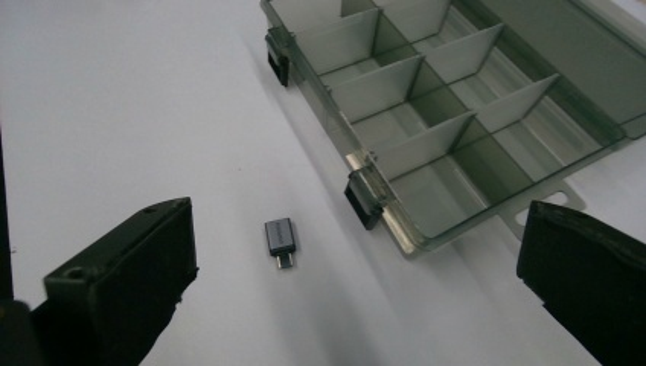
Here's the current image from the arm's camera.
### To head to the box at pixel (442, 107), should the adapter move down or up in the image?
up

### In terms of the image's left and right, which way does the adapter go to reach the box at pixel (442, 107)?
right

### Is the adapter too wide for fingers limited to a 3cm opening?
nope

